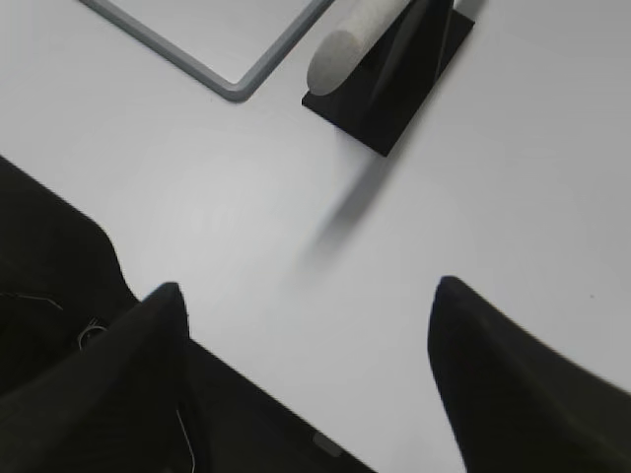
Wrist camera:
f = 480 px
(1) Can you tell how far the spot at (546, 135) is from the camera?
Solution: That's 39 centimeters.
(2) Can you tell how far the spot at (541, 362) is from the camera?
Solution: That's 8 centimeters.
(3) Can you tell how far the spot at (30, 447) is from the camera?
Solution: That's 6 centimeters.
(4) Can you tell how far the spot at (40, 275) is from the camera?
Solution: That's 30 centimeters.
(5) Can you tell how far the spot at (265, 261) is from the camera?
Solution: That's 32 centimeters.
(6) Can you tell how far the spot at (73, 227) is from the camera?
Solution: That's 31 centimeters.
